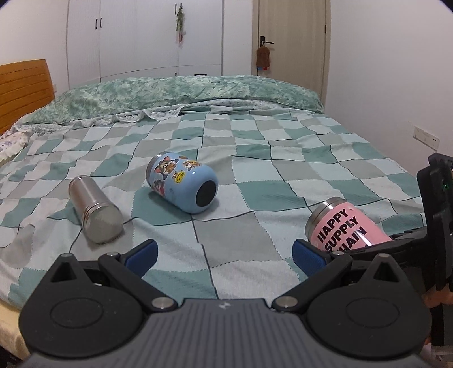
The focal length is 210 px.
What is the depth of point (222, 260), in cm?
24.6
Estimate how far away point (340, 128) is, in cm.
73.4
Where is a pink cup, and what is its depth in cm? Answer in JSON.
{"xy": [345, 226], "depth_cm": 20.7}
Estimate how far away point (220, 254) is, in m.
0.254
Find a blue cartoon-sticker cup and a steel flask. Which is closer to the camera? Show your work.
Blue cartoon-sticker cup: at (183, 185), depth ≈ 30.1 cm
Steel flask: at (95, 209), depth ≈ 24.2 cm
Compare the depths: 24.2 < 30.1
Answer: steel flask
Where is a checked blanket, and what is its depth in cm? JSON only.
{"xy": [255, 175], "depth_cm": 44.3}
